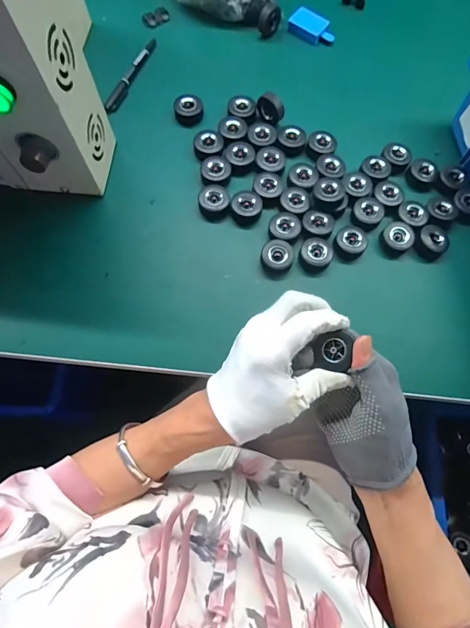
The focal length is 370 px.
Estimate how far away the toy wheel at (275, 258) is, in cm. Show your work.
Edge pixels: (277, 239), (277, 272)
Actual size ≈ 3.9 cm
Size in the image = 272 - 239 = 33 px
Distance = focal length × actual size / size in the image = 370 × 3.9 / 33 = 43.7 cm
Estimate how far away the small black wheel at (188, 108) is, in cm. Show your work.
Edge pixels: (188, 94), (188, 126)
Actual size ≈ 4.4 cm
Size in the image = 126 - 94 = 32 px
Distance = focal length × actual size / size in the image = 370 × 4.4 / 32 = 50.9 cm
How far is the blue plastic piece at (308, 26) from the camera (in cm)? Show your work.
Edge pixels: (289, 16), (334, 41)
Actual size ≈ 7.6 cm
Size in the image = √((334 - 289)² + (41 - 16)²) = 51 px
Distance = focal length × actual size / size in the image = 370 × 7.6 / 51 = 55.1 cm
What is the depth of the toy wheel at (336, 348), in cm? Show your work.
Edge pixels: (311, 346), (353, 346)
Actual size ≈ 3.7 cm
Size in the image = 353 - 311 = 42 px
Distance = focal length × actual size / size in the image = 370 × 3.7 / 42 = 32.6 cm
